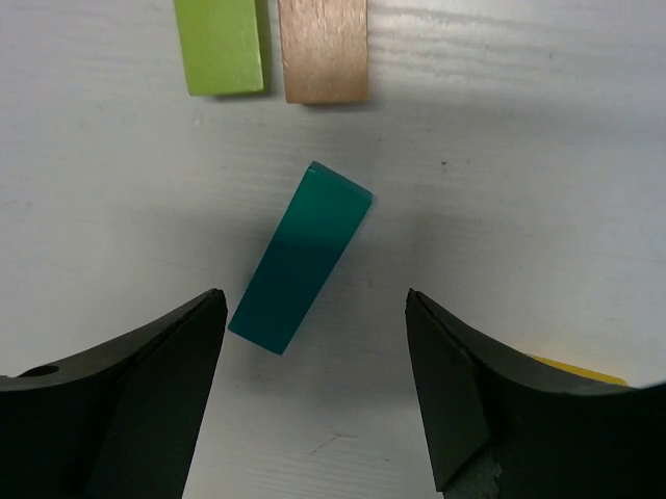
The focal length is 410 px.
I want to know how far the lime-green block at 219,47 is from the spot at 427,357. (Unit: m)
0.109 metres
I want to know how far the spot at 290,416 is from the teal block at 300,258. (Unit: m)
0.086 metres
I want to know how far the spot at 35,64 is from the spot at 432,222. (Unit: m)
0.152 metres
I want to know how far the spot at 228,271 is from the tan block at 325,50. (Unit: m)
0.093 metres
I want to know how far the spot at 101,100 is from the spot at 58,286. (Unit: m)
0.085 metres
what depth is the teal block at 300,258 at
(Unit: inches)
6.0 inches
